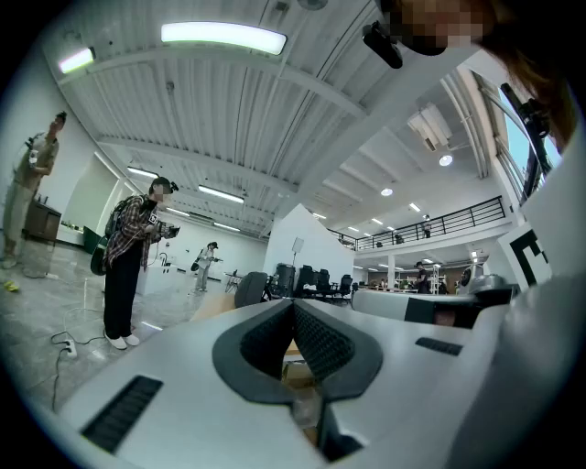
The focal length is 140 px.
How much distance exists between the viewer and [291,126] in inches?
67.30

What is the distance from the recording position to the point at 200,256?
384.0 cm

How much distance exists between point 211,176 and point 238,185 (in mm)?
744

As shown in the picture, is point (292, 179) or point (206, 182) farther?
point (206, 182)

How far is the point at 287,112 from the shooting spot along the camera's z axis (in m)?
1.502

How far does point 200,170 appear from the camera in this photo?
2852 millimetres

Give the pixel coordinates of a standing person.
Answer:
(129, 266)

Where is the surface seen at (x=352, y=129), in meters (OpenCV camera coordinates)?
(0.780, -1.333, 1.455)

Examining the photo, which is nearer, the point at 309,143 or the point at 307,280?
the point at 309,143

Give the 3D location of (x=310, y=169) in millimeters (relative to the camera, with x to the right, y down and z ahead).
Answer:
(350, -1212, 2472)

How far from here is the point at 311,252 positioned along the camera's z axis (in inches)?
182.69

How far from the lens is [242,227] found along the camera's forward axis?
5.381m

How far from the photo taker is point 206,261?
3880mm

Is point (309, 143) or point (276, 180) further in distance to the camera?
point (276, 180)

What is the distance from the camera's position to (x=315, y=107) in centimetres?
139.3

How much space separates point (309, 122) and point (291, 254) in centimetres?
345.2

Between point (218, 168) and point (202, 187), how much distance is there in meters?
0.877

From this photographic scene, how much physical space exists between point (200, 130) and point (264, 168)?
4.483 ft
